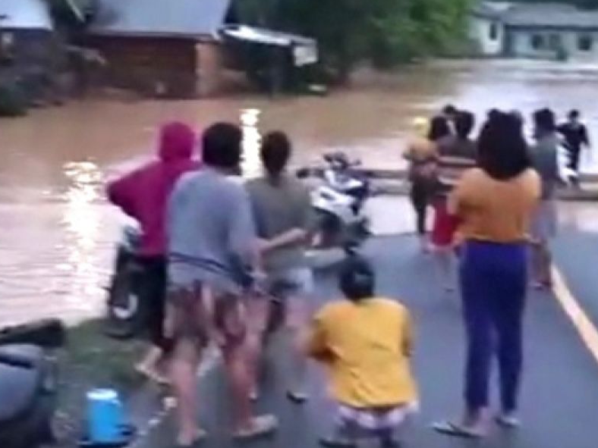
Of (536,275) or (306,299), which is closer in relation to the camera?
(306,299)

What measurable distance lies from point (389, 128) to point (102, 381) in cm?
3651

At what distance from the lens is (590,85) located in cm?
7650

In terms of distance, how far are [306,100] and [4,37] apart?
1134cm

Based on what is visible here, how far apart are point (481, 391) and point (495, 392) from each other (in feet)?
3.12

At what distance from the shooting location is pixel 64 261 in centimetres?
1985

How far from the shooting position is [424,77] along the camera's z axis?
7980 cm

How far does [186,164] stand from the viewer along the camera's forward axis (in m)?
10.6

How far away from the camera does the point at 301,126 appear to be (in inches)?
1893

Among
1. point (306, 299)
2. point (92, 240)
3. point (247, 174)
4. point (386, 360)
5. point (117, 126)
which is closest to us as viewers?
point (386, 360)

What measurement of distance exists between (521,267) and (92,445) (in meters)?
2.32

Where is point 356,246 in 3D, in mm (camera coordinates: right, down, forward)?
(527, 210, 17585)

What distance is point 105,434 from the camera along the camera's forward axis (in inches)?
367

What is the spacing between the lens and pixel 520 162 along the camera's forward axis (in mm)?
9706

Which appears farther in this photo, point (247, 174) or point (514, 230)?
point (247, 174)

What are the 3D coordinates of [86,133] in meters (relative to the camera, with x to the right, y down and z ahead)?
(-4.75, -2.02, 42.98)

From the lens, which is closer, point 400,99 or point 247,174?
point 247,174

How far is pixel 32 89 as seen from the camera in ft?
175

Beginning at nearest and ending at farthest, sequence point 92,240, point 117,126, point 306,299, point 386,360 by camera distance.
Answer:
point 386,360
point 306,299
point 92,240
point 117,126

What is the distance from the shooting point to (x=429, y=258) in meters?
18.3

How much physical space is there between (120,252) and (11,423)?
7516 mm

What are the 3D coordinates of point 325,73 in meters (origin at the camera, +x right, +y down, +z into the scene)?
(0.99, -5.54, 70.58)

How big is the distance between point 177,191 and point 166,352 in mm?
1522
